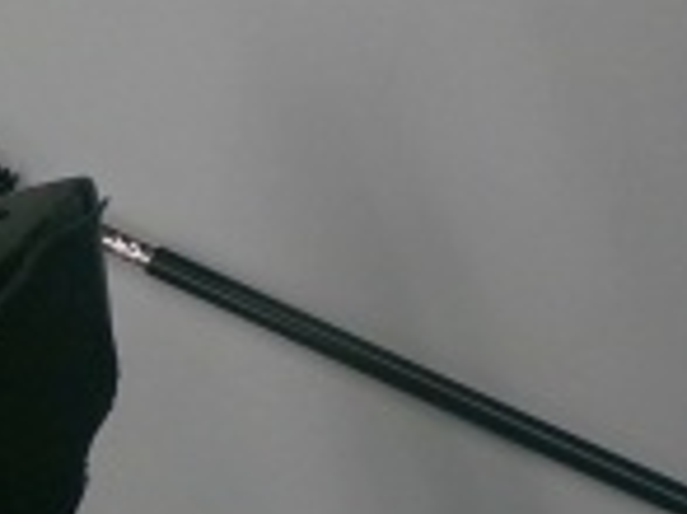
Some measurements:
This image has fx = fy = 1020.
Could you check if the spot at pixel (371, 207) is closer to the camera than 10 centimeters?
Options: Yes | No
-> No
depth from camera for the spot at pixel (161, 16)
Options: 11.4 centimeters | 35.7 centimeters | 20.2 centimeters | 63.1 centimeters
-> 20.2 centimeters
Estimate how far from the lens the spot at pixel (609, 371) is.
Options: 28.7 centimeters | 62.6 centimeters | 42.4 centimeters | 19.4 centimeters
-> 19.4 centimeters
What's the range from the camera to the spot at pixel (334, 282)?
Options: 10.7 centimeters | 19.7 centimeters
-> 19.7 centimeters
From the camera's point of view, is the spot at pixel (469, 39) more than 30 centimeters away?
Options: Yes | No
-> No
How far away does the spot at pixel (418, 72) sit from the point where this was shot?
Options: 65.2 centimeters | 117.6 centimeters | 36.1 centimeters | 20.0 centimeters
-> 20.0 centimeters
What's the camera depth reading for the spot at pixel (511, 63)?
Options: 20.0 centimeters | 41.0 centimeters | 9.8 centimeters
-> 20.0 centimeters
